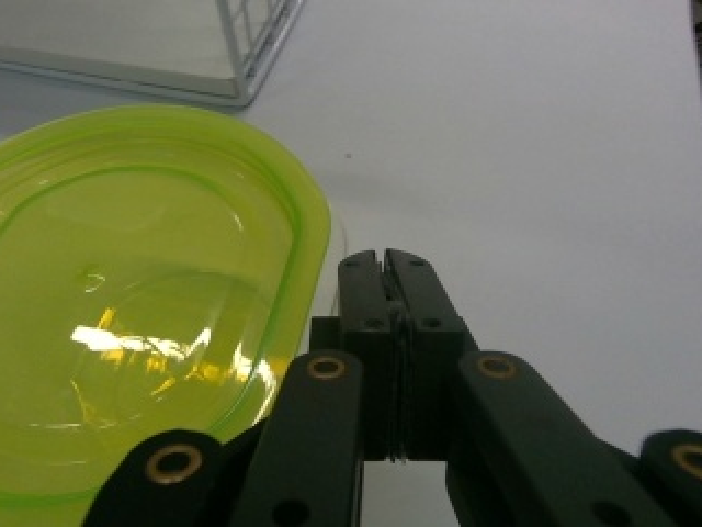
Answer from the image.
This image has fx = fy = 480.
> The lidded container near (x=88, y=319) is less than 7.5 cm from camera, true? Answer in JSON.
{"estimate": false}
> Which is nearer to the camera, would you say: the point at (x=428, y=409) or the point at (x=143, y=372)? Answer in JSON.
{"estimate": "point at (x=428, y=409)"}
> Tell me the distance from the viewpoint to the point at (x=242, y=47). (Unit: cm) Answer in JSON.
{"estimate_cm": 21.8}
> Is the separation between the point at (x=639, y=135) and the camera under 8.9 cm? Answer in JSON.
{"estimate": false}
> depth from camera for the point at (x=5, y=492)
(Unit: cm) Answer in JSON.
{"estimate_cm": 11.2}
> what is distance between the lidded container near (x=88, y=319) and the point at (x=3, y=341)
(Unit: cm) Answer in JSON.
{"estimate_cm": 2.9}
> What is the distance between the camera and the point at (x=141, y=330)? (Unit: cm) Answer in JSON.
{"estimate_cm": 15.9}
